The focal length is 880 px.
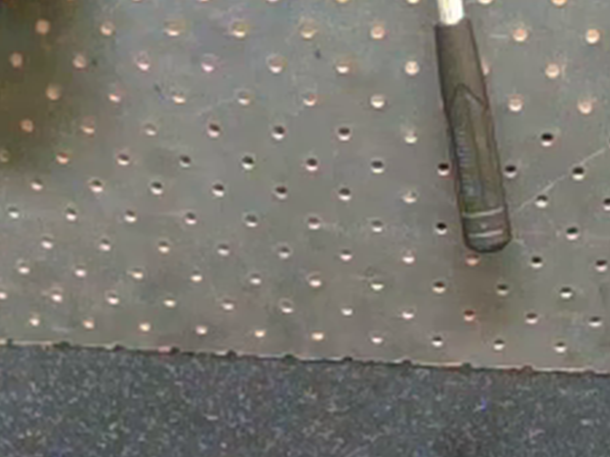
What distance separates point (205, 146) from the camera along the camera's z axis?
0.355 metres

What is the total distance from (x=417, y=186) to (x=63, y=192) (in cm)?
14.7

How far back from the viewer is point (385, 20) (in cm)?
32.3

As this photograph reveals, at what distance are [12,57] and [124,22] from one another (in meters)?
0.049

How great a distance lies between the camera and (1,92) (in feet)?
1.188

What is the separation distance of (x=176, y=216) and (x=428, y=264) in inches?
4.17

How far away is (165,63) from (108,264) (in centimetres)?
9.4

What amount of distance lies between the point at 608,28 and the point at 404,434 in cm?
16.9

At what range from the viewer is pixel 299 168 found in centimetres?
35.2

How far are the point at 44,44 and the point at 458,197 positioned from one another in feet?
0.555

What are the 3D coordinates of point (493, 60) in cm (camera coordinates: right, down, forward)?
(6.9, -6.1, 32.2)

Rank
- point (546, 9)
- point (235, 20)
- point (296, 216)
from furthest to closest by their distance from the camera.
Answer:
point (296, 216) > point (235, 20) > point (546, 9)

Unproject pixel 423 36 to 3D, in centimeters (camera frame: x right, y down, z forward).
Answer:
(4.4, -7.0, 32.3)

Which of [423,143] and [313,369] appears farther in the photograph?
[313,369]

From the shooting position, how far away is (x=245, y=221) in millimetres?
365

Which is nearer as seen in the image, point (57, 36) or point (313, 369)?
point (57, 36)

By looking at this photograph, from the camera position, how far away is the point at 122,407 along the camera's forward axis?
0.364 meters

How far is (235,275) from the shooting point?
376mm

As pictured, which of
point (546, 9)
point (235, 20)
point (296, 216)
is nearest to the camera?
point (546, 9)

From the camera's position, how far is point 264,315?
1.250 feet

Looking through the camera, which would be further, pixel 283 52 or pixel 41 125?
pixel 41 125

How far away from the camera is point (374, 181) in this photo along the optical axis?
1.141 feet

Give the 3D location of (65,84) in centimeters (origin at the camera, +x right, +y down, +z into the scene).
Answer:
(-9.3, -5.6, 35.6)
